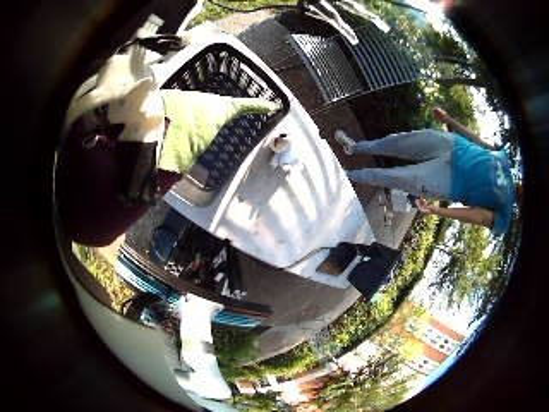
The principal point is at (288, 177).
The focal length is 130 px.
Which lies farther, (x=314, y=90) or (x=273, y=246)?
(x=314, y=90)

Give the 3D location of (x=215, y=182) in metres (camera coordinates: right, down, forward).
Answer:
(-0.229, -0.024, 0.383)

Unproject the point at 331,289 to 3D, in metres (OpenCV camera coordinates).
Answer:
(0.817, 1.775, 1.885)

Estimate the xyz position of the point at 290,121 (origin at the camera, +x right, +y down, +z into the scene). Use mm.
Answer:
(16, -261, 450)

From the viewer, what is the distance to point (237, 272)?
1.464 ft

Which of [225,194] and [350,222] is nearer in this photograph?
[225,194]

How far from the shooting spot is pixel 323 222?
0.639m

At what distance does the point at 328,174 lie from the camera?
58.4 centimetres

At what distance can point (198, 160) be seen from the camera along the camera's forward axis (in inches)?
13.68

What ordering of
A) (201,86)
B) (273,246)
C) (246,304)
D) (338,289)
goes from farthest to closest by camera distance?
(338,289) > (273,246) > (246,304) > (201,86)

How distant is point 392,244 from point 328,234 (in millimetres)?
3313

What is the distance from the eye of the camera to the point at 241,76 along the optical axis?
285 millimetres

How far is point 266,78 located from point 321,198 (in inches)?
20.23

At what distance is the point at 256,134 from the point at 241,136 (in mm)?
51

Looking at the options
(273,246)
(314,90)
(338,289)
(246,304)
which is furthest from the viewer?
(338,289)

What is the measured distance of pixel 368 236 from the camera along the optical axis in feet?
3.042

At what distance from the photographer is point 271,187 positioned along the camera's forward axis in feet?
1.572

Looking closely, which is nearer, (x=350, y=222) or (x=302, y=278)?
(x=350, y=222)

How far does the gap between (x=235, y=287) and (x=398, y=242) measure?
14.906 ft

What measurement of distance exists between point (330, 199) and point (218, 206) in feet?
1.636

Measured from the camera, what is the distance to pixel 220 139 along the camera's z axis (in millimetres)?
361

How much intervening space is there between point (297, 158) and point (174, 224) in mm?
672

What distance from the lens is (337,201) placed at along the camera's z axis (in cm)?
65.0
